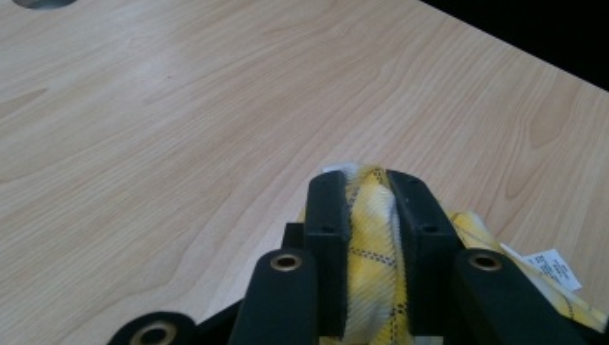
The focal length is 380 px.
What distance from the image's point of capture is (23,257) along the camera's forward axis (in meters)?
0.186

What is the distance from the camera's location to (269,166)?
0.233 m

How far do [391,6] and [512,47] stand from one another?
0.121m

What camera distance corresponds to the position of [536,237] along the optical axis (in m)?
0.220

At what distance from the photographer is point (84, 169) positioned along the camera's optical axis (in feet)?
0.718

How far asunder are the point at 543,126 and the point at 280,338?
11.87 inches

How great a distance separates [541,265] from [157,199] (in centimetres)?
22.0

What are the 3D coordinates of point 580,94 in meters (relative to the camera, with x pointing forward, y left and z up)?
(0.312, -0.237, 0.067)

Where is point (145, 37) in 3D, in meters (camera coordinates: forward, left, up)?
(0.298, 0.121, 0.104)

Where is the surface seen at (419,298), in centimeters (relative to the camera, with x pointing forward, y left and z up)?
(7.9, -2.5, -2.7)

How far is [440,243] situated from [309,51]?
0.260 metres

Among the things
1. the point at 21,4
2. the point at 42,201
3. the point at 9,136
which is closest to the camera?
the point at 42,201

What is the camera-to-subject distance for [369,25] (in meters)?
0.343

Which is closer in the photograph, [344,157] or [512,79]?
[344,157]

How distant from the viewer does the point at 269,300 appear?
6.3 centimetres

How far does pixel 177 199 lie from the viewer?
0.699 feet

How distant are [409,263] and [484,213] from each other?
17.1cm

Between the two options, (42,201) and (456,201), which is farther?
(456,201)

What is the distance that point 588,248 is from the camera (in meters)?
0.219

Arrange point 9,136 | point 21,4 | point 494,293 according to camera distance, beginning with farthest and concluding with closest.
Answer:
point 21,4 > point 9,136 > point 494,293

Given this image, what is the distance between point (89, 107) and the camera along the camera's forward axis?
0.249 metres

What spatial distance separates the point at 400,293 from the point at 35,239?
0.617 ft

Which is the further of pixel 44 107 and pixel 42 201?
pixel 44 107
